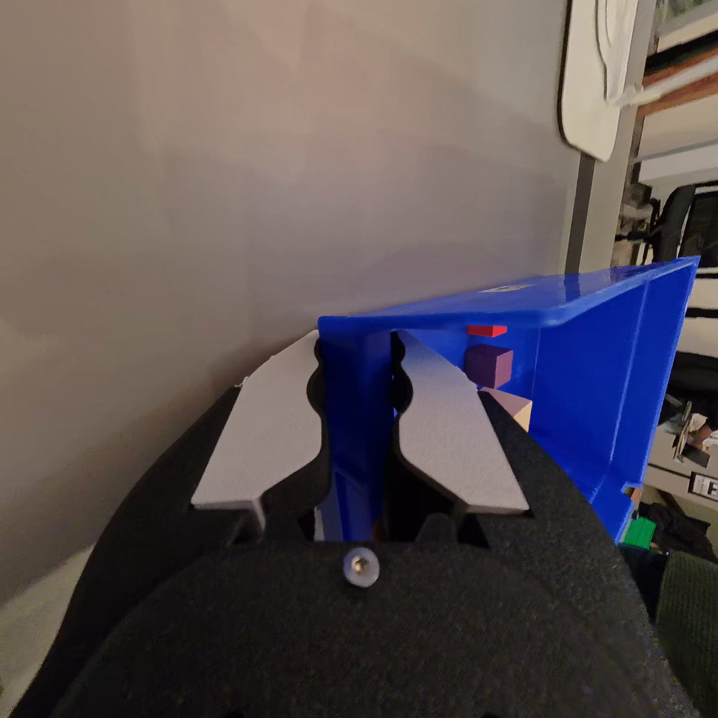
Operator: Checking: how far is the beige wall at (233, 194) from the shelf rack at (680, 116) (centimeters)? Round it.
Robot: That's roughly 424 centimeters.
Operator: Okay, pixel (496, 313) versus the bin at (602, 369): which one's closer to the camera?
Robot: Should be pixel (496, 313).
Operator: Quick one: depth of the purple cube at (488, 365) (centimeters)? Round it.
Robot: 23 centimeters, roughly.
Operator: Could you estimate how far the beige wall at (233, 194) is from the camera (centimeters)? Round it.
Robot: It's 11 centimeters away.
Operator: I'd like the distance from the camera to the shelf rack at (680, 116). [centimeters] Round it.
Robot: Depth: 258 centimeters.
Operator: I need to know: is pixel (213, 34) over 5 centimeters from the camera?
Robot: yes
